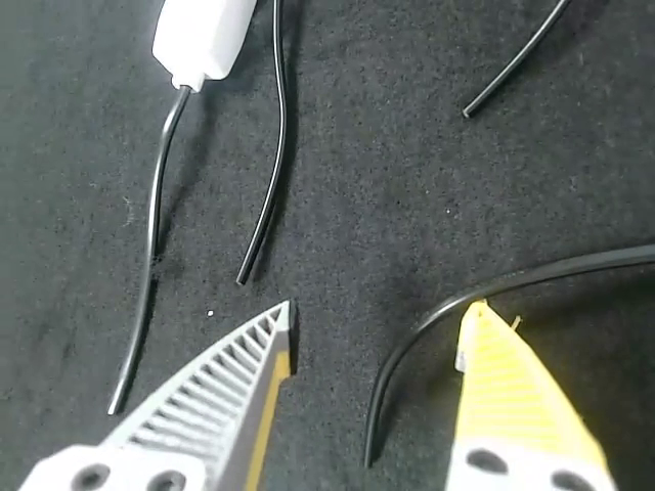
In this photo, of point x=468, y=101 and point x=203, y=233, the one closer to the camera is point x=468, y=101.
Along the camera's viewing axis, point x=131, y=389 is 17.7 cm out.
Of point x=15, y=248 and point x=296, y=21, the one farther from the camera is point x=15, y=248.
Point x=306, y=295 has a depth from the camera of 15.9 cm.
The z-distance from the camera to point x=389, y=389 is 14.4 cm.
The 3D distance between point x=296, y=21 and point x=389, y=389 comes to 14.0 cm.
Point x=203, y=233 and point x=131, y=389 are 6.5 cm apart.
The estimated distance from point x=468, y=101 to point x=306, y=295 is 8.3 cm.
